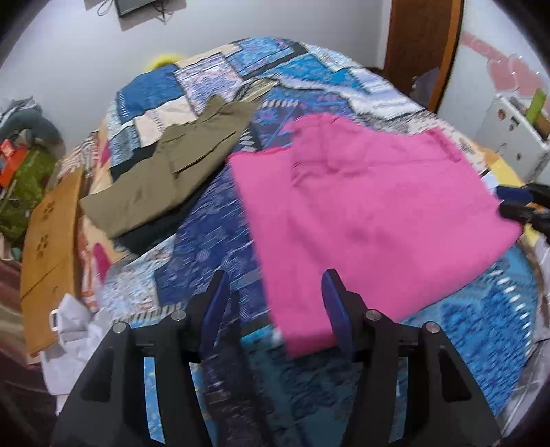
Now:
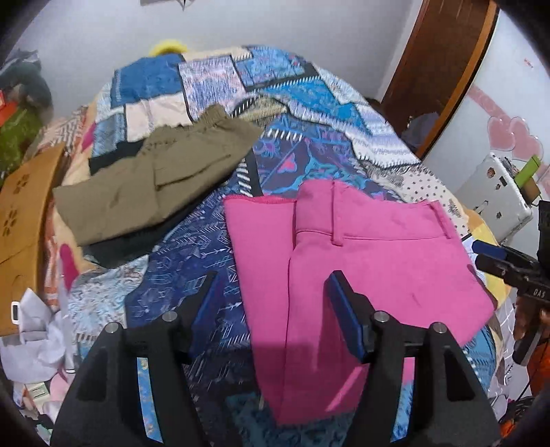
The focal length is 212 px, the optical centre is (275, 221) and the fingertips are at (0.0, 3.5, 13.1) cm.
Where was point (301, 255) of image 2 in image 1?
[299, 187]
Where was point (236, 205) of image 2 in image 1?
[239, 160]
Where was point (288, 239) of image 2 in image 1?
[288, 179]
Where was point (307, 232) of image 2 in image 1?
[302, 165]
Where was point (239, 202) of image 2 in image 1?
[240, 157]
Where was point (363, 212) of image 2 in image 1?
[358, 141]
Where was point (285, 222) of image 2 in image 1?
[284, 166]
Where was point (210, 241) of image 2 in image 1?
[221, 198]
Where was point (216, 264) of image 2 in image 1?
[227, 215]
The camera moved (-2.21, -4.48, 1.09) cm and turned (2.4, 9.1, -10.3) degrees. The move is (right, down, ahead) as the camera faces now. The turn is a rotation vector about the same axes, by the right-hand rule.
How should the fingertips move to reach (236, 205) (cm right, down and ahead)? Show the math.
Match in image 1: (239, 160)
Lens distortion: small
With the camera's turn undone = (239, 160) rotated by (-2.4, -9.1, 10.3) degrees = (215, 159)
Parallax in y = 159 - 205 = -46 px
Pixels from centre = 159 - 221 = -62 px
Depth = (focal length × move down - pixels from centre × move ahead) / parallax = (212 × (-4.48) - (-62) × 1.09) / (-46) = (-949.76 - (-67.58)) / (-46) = -882.18 / (-46) = 19.2 cm
Right of the camera = (x - centre x) × depth / focal length = (236 - 275) × 19.2 / 212 = -3.5 cm
Down from the camera = (y - centre y) × depth / focal length = (205 - 221) × 19.2 / 212 = -1.4 cm
From the fingertips = (right, down, depth) - fingertips = (-3.5, -1.4, 19.2) - (0.0, 3.5, 13.1) = (-3.5, -4.9, 6.1) cm
Would closing now pinch that exact spot? no
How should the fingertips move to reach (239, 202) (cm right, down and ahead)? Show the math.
Match in image 1: (240, 157)
Lens distortion: small
With the camera's turn undone = (240, 157) rotated by (-2.4, -9.1, 10.3) degrees = (217, 156)
Parallax in y = 156 - 202 = -46 px
Pixels from centre = 156 - 221 = -65 px
Depth = (focal length × move down - pixels from centre × move ahead) / parallax = (212 × (-4.48) - (-65) × 1.09) / (-46) = (-949.76 - (-70.85)) / (-46) = -878.91 / (-46) = 19.1 cm
Right of the camera ≈ -3.4 cm
Down from the camera ≈ -1.8 cm
From the fingertips = (right, down, depth) - fingertips = (-3.4, -1.8, 19.1) - (0.0, 3.5, 13.1) = (-3.4, -5.3, 6.0) cm
Would closing now pinch that exact spot? no
